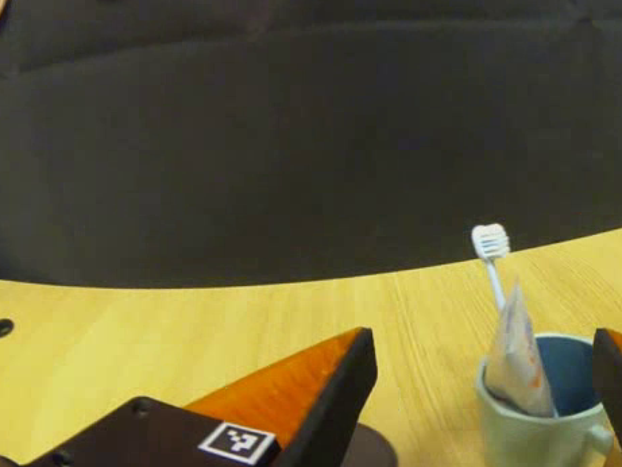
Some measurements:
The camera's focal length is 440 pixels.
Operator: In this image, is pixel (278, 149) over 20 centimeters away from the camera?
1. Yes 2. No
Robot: 1
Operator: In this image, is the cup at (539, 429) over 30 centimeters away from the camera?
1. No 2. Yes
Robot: 1
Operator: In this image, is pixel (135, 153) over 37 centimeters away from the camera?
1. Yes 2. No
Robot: 1
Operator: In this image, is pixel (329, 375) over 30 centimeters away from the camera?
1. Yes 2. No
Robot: 2
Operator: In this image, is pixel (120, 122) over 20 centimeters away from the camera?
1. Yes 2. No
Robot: 1
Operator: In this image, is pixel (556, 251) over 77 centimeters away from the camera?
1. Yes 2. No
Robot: 2
